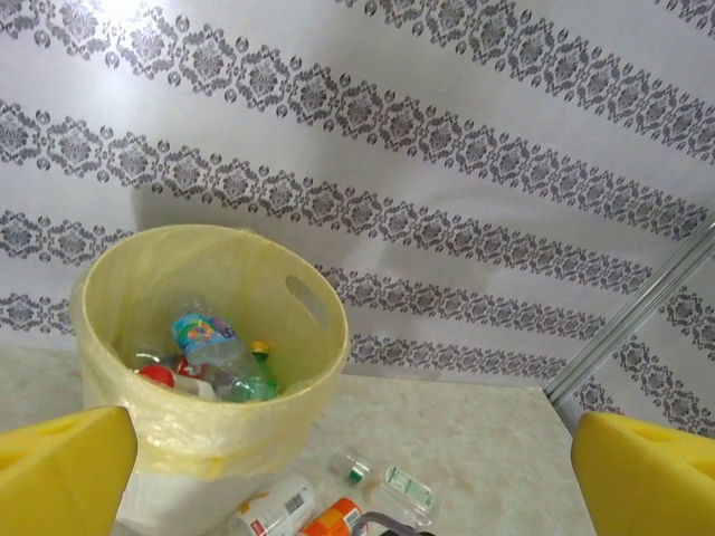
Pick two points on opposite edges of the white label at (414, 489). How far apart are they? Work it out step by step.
Real size ≈ 7.7 cm
Endpoints: (386, 472), (432, 501)
Size in pixels = sqrt((432 - 386)^2 + (501 - 472)^2) = 54 px
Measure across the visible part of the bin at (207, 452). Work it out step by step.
Real size ≈ 32.6 cm
Endpoints: (193, 224), (238, 501)
Size in pixels = sqrt((238 - 193)^2 + (501 - 224)^2) = 281 px
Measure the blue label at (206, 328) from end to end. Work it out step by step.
Real size ≈ 6.6 cm
Endpoints: (174, 338), (224, 323)
Size in pixels = sqrt((224 - 174)^2 + (338 - 323)^2) = 52 px
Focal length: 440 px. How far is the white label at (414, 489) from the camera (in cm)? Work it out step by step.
Depth = focal length * real size / size in pixels = 440 * 7.7 / 54 = 62.7 cm
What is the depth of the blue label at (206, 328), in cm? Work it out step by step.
Depth = focal length * real size / size in pixels = 440 * 6.6 / 52 = 55.8 cm
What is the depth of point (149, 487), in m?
0.427
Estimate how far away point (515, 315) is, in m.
0.850
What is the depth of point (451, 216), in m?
0.666
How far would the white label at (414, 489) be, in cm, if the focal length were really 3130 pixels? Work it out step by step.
Depth = focal length * real size / size in pixels = 3130 * 7.7 / 54 = 446.3 cm
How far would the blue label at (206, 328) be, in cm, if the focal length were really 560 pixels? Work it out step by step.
Depth = focal length * real size / size in pixels = 560 * 6.6 / 52 = 71.1 cm
